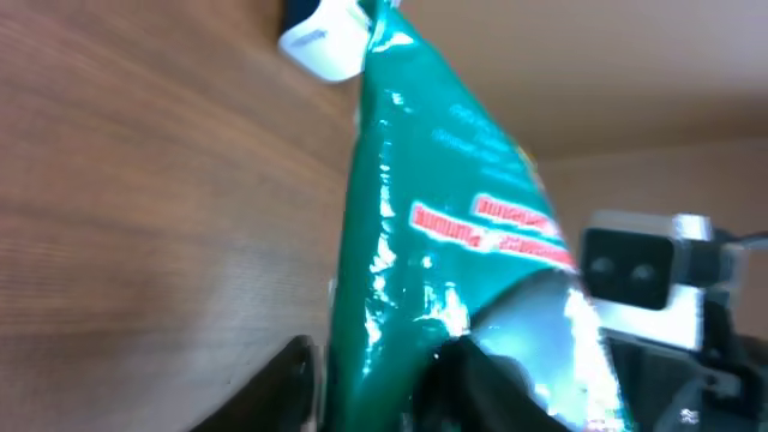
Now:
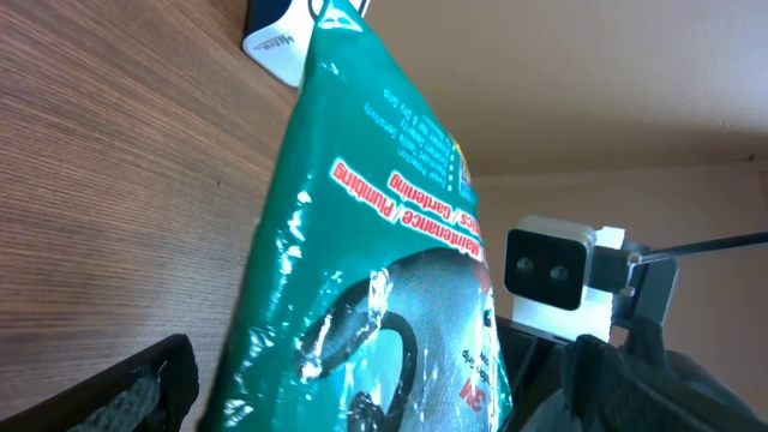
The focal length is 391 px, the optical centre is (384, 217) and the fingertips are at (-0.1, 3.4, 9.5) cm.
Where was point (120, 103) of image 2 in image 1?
[170, 108]
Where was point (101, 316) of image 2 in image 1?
[164, 312]
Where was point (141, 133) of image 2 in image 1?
[190, 136]
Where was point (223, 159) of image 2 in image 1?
[266, 158]
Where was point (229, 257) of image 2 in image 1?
[278, 253]
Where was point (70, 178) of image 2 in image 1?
[130, 182]
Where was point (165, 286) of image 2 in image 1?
[219, 282]
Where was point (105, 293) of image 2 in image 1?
[165, 290]
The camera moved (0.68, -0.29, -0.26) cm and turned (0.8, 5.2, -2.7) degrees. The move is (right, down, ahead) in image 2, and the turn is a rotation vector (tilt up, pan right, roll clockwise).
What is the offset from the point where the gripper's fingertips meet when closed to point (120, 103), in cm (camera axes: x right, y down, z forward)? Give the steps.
Match in image 1: (170, 108)
Lens distortion: small
Corrected for the turn = (170, 108) rotated by (-0.8, -5.2, 2.7) degrees = (128, 97)
Shift in x = 128 − 120 = 8 px, too small to triangulate
Depth by eye ≈ 23.6 cm
Right of the camera ≈ -16.2 cm
Down from the camera ≈ -7.0 cm
Offset = (right, down, depth) − fingertips = (-16.2, -7.0, 23.6) − (-0.1, 3.4, 9.5) = (-16.1, -10.4, 14.1) cm
Would closing now pinch that exact spot? no
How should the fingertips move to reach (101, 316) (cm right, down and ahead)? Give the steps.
Match in image 1: (164, 312)
Lens distortion: small
Corrected for the turn = (164, 312) rotated by (-0.8, -5.2, 2.7) degrees = (109, 312)
Shift in x = 109 − 101 = 8 px, too small to triangulate
Depth by eye ≈ 22.2 cm
Right of the camera ≈ -16.3 cm
Down from the camera ≈ 5.7 cm
Offset = (right, down, depth) − fingertips = (-16.3, 5.7, 22.2) − (-0.1, 3.4, 9.5) = (-16.2, 2.3, 12.7) cm
Would closing now pinch that exact spot? no
